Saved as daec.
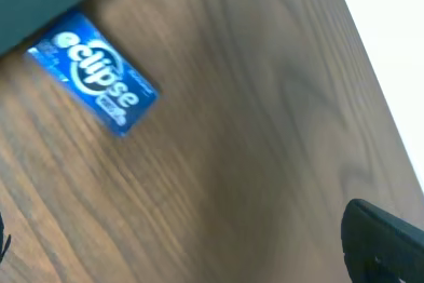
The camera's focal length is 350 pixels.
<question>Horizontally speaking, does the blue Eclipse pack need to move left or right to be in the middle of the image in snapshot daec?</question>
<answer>right</answer>
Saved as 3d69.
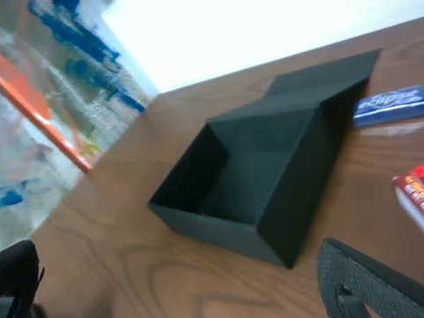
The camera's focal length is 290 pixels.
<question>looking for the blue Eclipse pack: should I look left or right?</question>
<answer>right</answer>
